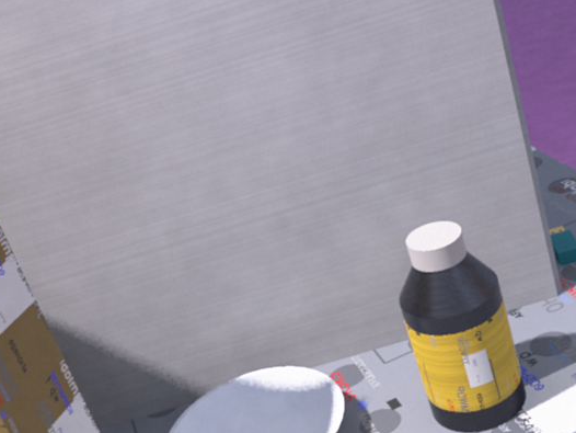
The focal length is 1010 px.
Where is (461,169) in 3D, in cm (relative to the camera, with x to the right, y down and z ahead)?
(10.5, -2.8, 61.0)

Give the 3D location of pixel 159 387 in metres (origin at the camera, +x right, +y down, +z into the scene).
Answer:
(-0.084, 0.112, 0.664)

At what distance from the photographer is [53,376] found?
51.3 cm

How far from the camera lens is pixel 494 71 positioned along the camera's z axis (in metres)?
0.586

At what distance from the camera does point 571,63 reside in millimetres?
2714

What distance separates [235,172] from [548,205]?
0.277 meters

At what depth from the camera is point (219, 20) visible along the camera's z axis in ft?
1.855

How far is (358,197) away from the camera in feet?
2.017

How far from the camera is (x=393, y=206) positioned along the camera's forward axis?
0.618m

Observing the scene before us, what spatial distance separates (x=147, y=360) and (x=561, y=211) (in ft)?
1.058

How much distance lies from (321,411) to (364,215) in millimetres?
121

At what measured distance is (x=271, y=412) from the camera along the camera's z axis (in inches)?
24.59

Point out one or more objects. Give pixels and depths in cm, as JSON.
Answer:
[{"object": "bottle", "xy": [460, 332], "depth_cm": 53.0}, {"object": "bowl", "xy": [254, 432], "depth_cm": 61.4}, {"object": "plug", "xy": [565, 246], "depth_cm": 68.2}]

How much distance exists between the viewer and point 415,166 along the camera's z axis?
1.995 ft
